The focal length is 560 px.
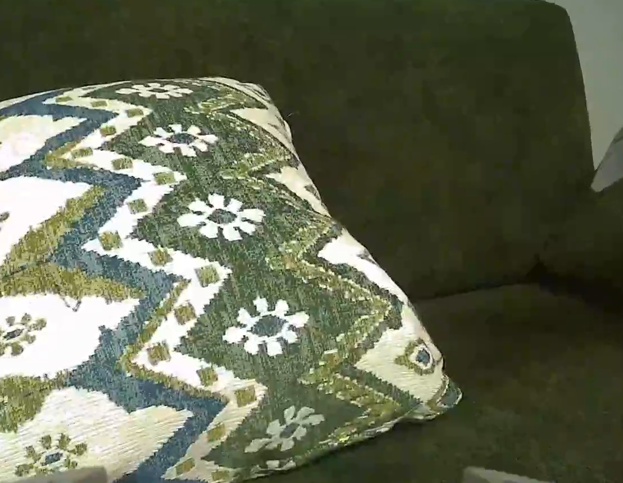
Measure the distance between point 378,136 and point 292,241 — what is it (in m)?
0.388

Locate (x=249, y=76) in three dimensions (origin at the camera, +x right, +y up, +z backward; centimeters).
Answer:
(-7.2, 20.3, -68.9)

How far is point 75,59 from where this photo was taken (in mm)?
618

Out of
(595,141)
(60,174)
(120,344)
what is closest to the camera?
(120,344)

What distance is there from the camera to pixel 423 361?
42.2 centimetres

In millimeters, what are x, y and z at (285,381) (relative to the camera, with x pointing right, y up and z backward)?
(-16, -93, -366)

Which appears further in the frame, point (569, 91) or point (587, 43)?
point (587, 43)

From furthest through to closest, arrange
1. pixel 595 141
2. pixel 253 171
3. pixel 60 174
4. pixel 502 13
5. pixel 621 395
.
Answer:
pixel 595 141
pixel 502 13
pixel 621 395
pixel 253 171
pixel 60 174

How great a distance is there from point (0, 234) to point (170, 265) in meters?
0.118

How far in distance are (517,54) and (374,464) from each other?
2.253 ft

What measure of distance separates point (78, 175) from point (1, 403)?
167 mm

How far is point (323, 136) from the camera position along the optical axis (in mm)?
716

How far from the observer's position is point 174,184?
396 mm

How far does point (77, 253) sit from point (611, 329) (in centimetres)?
63.1

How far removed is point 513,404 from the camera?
0.518 meters

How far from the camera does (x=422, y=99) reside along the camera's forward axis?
779 mm

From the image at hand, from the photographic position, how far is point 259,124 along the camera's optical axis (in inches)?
19.41

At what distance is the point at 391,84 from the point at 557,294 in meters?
0.378

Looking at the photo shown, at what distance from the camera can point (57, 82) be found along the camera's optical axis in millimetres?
605

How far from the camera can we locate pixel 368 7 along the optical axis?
0.784m

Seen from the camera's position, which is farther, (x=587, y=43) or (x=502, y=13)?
(x=587, y=43)

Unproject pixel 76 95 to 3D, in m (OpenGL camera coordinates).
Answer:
(-0.193, 0.125, -0.456)
